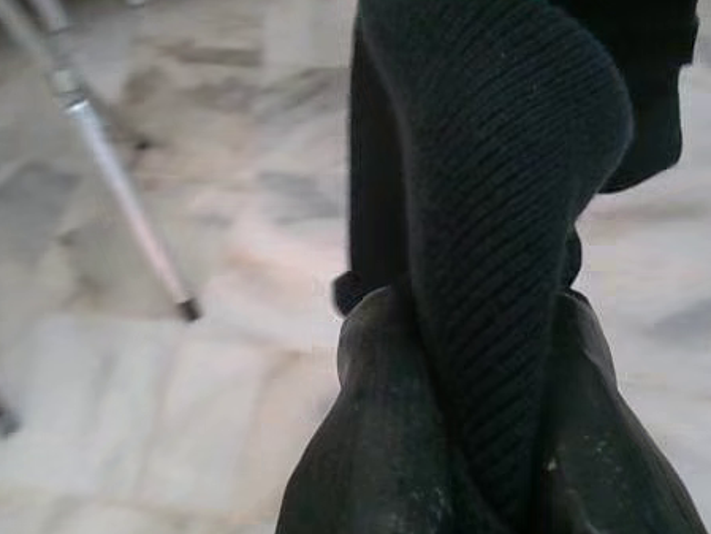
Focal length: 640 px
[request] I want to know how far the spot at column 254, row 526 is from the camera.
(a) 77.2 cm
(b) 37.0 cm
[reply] (a) 77.2 cm
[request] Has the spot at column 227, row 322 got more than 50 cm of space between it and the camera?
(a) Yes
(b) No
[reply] (a) Yes
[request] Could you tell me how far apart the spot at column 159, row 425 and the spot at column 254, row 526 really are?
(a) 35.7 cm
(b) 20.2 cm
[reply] (b) 20.2 cm
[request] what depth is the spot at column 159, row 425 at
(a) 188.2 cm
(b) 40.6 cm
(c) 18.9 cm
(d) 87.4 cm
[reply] (d) 87.4 cm
